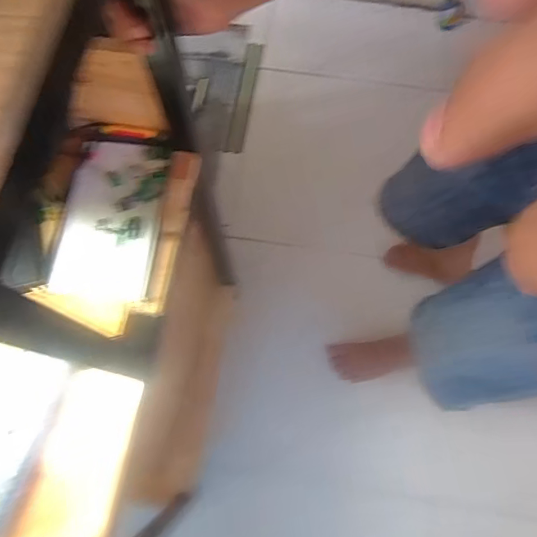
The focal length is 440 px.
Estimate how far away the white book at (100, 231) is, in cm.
47.8
